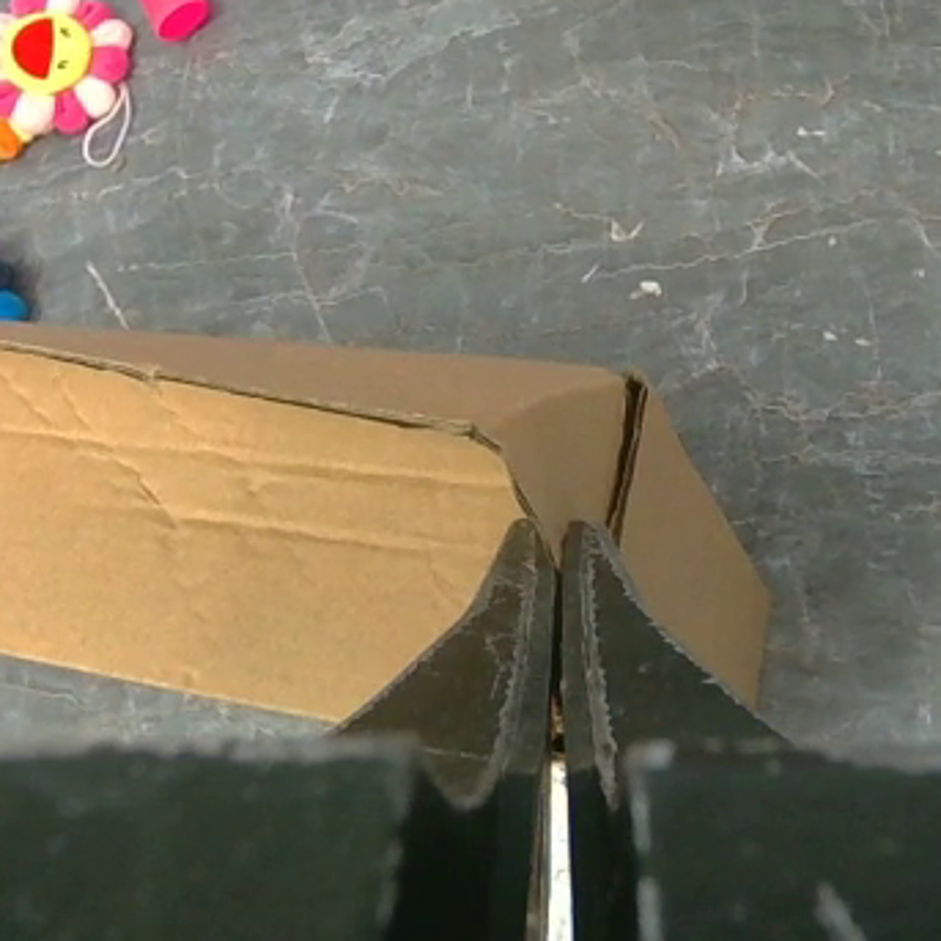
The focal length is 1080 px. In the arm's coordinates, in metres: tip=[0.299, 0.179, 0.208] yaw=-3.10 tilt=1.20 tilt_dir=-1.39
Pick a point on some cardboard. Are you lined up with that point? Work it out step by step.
Cardboard: pixel (231, 519)
Going straight down, the gripper lands at: (783, 654)
Gap right in the image ≈ -0.065 m
Gap up in the image ≈ 0.011 m
Image right, in the arm's axes = (cos(yaw), sin(yaw)) = (cos(-3.10), sin(-3.10)) = (-0.999, -0.042)
Image up, in the arm's axes = (-sin(yaw), cos(yaw)) = (0.042, -0.999)
Move = gap right × image right + gap up × image up = -0.065 × (-0.999, -0.042) + 0.011 × (0.042, -0.999) = (0.065, -0.008) m
Goal = tip + move = (0.299, 0.179) + (0.065, -0.008) = (0.364, 0.171) m
Length of the move = √(0.065² + (-0.008)²) = 0.065 m
Lined up (within 0.02 m)? 0.065 ≥ 0.02, so no
